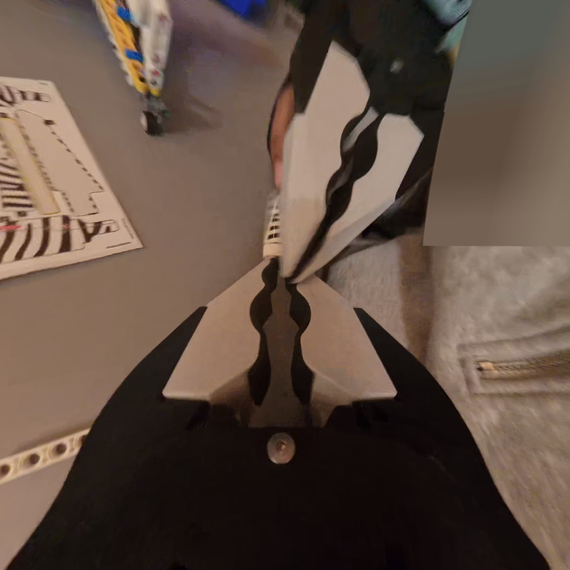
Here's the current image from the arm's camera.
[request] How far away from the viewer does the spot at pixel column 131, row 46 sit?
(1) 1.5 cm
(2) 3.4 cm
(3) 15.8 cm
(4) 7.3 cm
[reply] 3
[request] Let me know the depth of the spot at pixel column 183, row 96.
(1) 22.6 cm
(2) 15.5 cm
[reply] 1
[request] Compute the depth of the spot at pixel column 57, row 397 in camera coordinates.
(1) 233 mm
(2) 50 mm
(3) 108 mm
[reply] 3
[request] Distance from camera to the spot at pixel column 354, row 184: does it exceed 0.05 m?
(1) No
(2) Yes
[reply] 2
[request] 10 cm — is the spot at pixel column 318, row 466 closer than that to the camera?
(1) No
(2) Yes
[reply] 2
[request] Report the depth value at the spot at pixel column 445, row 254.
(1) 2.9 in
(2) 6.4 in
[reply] 2
